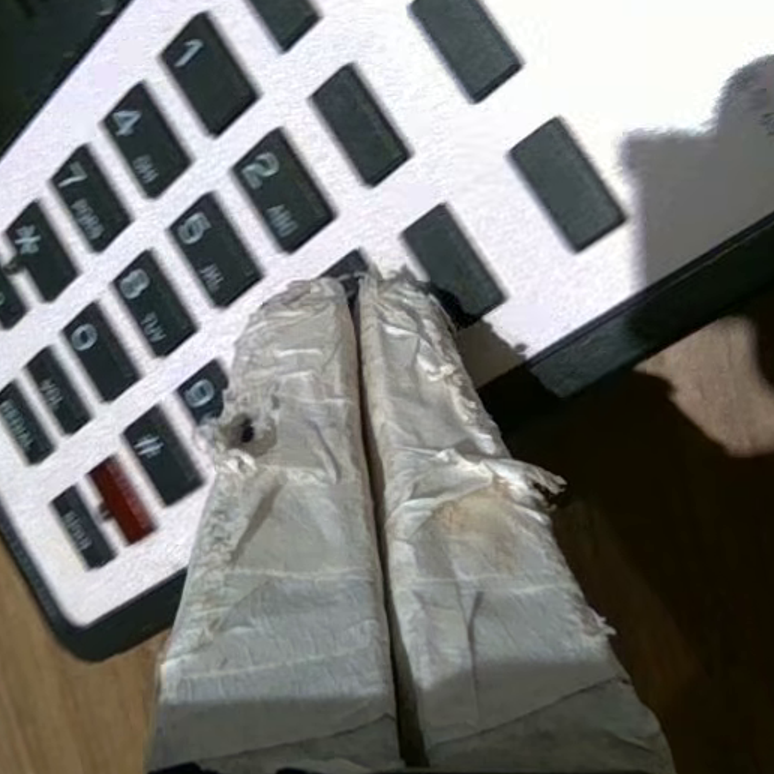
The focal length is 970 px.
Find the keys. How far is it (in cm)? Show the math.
Pixel: (198, 252)
Opposite edges: (188, 209), (241, 294)
Size in pixels = √((241 - 188)² + (294 - 209)²) = 100 px
Real size ≈ 1.5 cm
Depth = focal length · real size / size in pixels = 970 · 1.5 / 100 = 14.6 cm
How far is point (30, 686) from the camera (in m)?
0.237
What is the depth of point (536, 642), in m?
0.075
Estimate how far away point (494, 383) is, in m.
0.122
